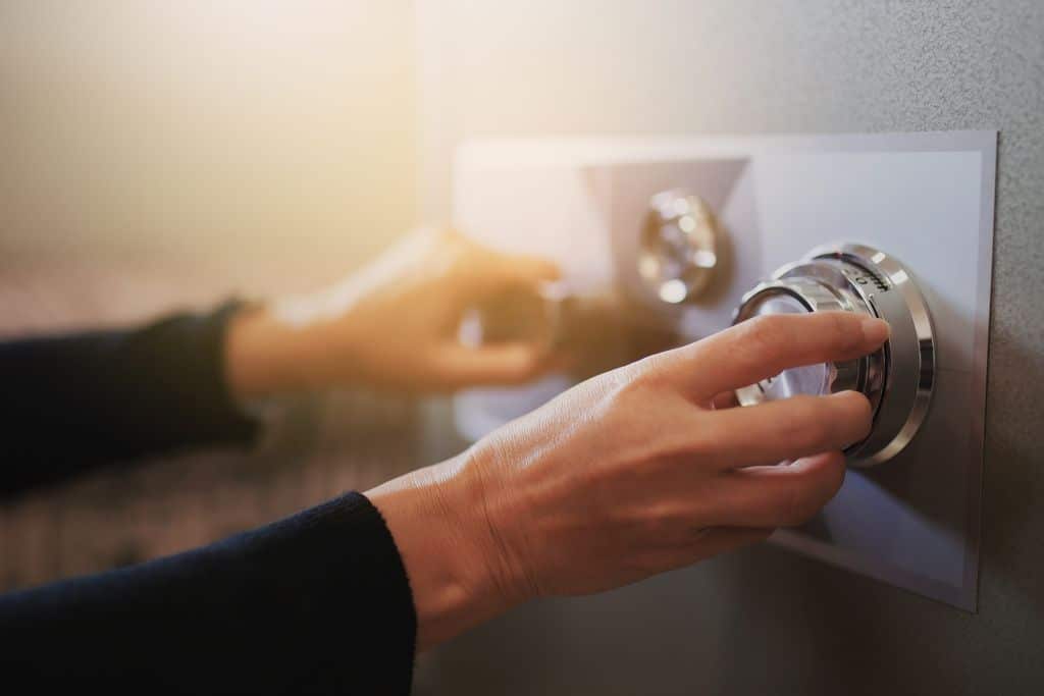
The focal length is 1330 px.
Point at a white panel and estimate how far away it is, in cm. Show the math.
Location: (768, 235)
Endpoints: (467, 144), (981, 424)
Apparent span = √((981 - 467)² + (424 - 144)²) = 585 px
Physical span ≈ 21.0 cm
Depth = focal length · physical span / apparent span = 1330 · 21.0 / 585 = 47.7 cm
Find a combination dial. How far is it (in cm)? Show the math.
Location: (865, 375)
Endpoints: (806, 256), (910, 439)
Apparent span = √((910 - 806)² + (439 - 256)²) = 210 px
Physical span ≈ 7.2 cm
Depth = focal length · physical span / apparent span = 1330 · 7.2 / 210 = 45.6 cm
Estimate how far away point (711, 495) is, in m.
0.448
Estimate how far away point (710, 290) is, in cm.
52.7
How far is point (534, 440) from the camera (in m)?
0.477
